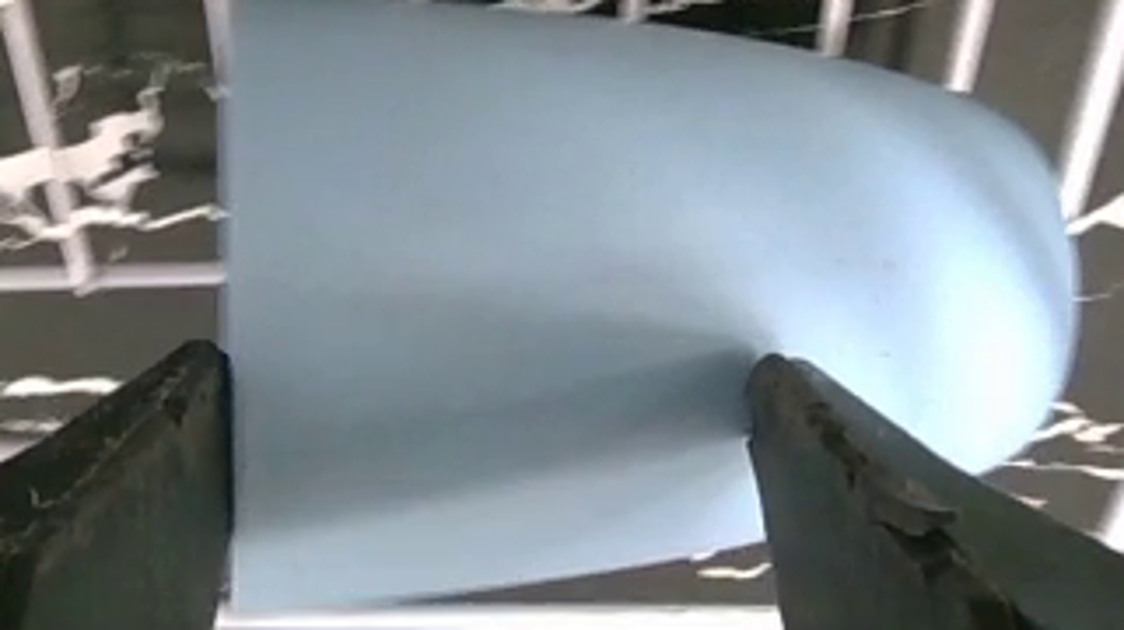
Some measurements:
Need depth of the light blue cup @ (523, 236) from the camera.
It's roughly 146 mm from the lens.
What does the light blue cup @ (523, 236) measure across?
About 64 mm.
